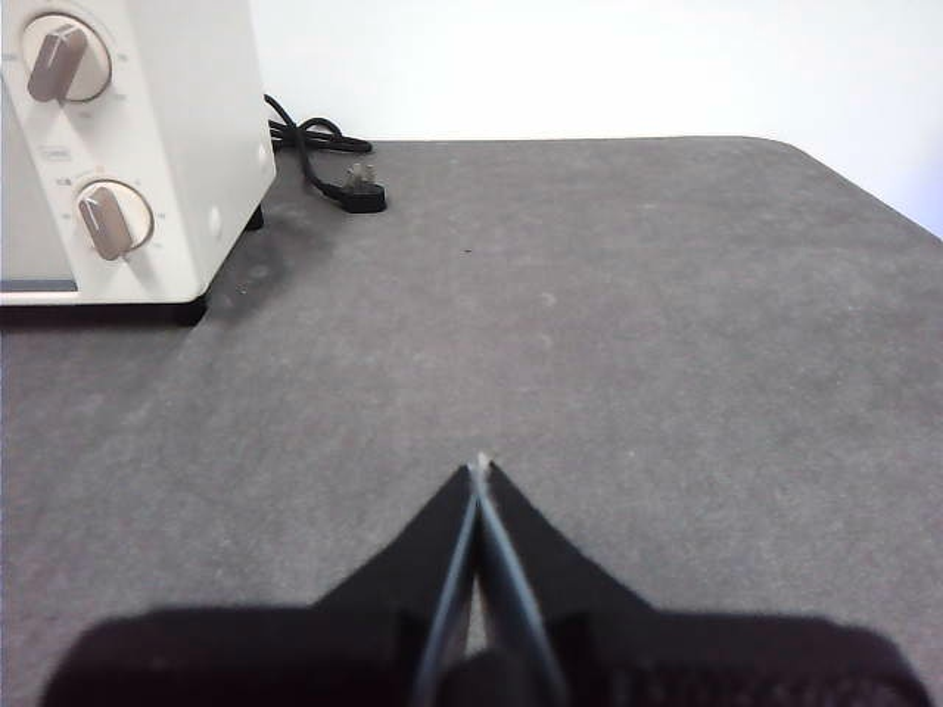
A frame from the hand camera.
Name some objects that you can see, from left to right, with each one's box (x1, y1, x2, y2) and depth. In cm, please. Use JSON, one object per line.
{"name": "white toaster oven", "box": [0, 0, 276, 305], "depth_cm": 32.1}
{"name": "black power cord", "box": [264, 94, 386, 214], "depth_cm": 55.4}

